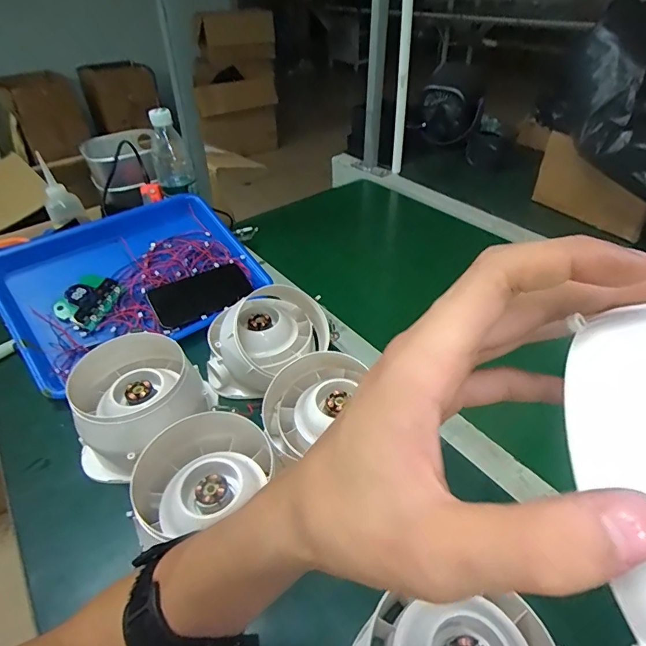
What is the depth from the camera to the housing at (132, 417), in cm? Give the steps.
Edge pixels: (83, 470), (198, 369)
Physical span across the view ≈ 16.4 cm
Apparent span = √((198 − 83)² + (470 − 369)²) = 153 px
Focal length ≈ 430 px
Depth = focal length × physical span ÷ apparent span = 430 × 16.4 ÷ 153 = 46.1 cm
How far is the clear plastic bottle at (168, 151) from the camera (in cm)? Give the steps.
Edge pixels: (158, 107), (179, 194)
Physical span across the view ≈ 15.1 cm
Apparent span = √((179 − 158)² + (194 − 107)²) = 89 px
Depth = focal length × physical span ÷ apparent span = 430 × 15.1 ÷ 89 = 73.0 cm
